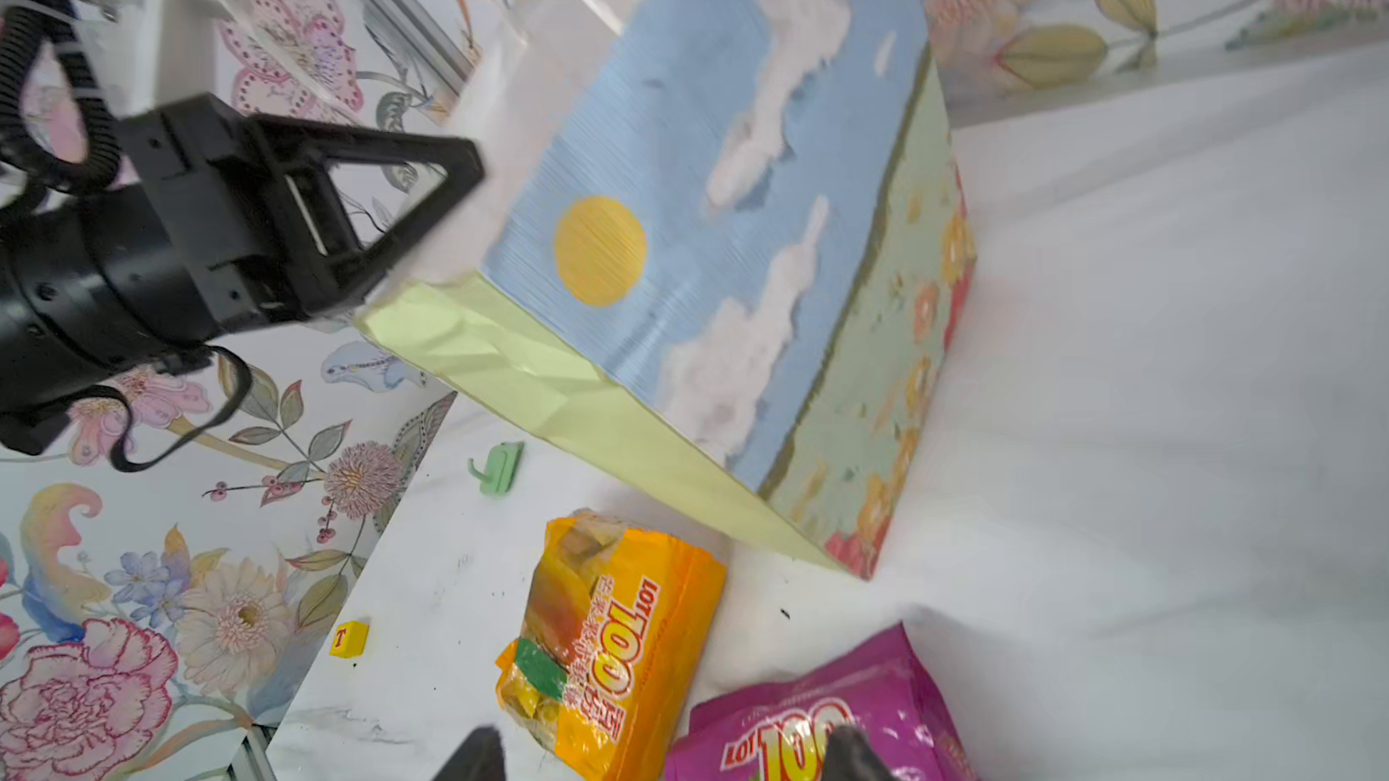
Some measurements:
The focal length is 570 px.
Q: Does hugging the right side of the frame give less or more clearance from the yellow cube at pixel (351,634) than hugging the left side?
A: more
Q: If image x increased to the left instead, would the x of the yellow cube at pixel (351,634) minus the x of the purple-red packet at pixel (743,768) be positive or negative?
A: positive
